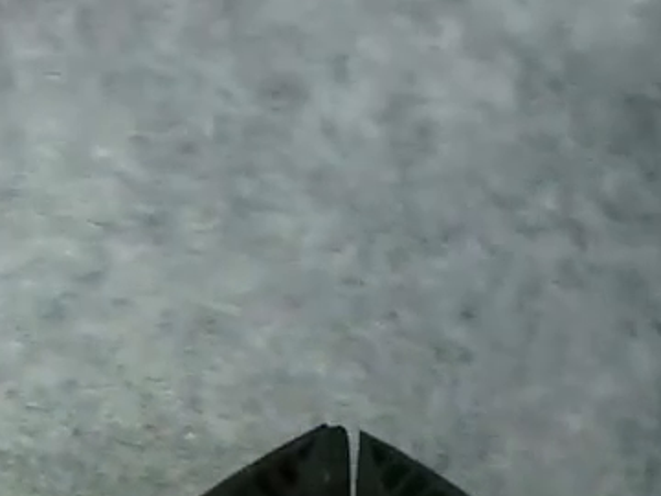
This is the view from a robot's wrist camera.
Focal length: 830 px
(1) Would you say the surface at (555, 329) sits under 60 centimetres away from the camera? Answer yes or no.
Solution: Yes
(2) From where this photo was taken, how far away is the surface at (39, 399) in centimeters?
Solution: 24.2 centimetres
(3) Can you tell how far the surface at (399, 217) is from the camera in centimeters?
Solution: 22.3 centimetres
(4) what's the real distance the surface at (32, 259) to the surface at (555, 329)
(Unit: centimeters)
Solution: 14.4 centimetres
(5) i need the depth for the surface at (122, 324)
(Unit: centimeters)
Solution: 23.5 centimetres
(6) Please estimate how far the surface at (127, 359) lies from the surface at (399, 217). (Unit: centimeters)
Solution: 8.6 centimetres
